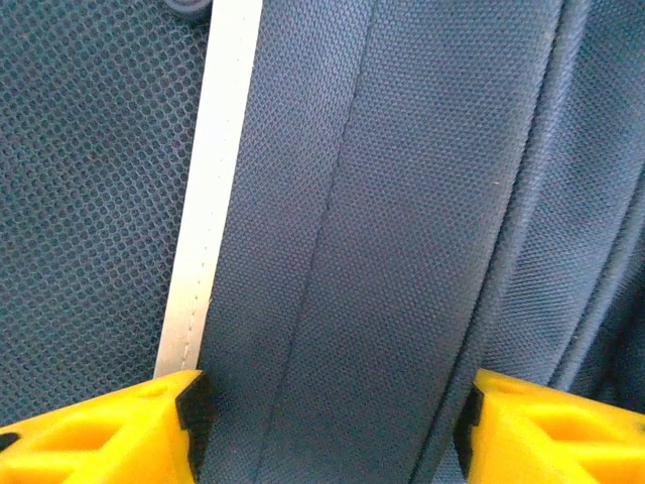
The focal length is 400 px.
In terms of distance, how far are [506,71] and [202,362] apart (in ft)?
0.295

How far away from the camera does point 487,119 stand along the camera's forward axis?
0.072 m

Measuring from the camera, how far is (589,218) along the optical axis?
0.087 m

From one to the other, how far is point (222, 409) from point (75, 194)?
6.6 cm

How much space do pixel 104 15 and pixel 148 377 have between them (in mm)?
91

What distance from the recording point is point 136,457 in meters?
0.061

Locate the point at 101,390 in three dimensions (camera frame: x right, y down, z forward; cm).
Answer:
(-6.1, 4.1, 10.9)

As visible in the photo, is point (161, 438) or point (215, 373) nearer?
point (161, 438)

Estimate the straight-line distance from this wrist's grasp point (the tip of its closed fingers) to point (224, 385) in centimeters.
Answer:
2.5

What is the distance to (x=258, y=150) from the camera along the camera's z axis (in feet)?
0.282

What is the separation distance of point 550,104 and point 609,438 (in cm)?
5.5

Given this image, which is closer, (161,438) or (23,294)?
(161,438)

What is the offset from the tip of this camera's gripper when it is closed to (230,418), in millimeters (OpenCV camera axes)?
(-24, 8, 1)

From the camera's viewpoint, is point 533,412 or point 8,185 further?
point 8,185

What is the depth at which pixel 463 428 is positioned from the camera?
0.085 metres

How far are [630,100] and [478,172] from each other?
0.040 meters

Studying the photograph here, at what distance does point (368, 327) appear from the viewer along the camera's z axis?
8.3cm

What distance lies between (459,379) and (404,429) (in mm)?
16

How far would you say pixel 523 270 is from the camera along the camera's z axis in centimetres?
9.0

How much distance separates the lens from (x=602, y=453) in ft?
0.190

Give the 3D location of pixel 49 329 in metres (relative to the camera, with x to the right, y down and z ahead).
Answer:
(-0.073, 0.024, 0.105)

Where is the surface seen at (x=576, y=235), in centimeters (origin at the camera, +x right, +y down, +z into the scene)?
(5.7, -0.1, 8.8)

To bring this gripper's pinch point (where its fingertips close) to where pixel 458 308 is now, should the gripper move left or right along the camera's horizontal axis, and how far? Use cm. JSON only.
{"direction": "right", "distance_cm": 2.5}

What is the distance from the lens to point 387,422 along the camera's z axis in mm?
84
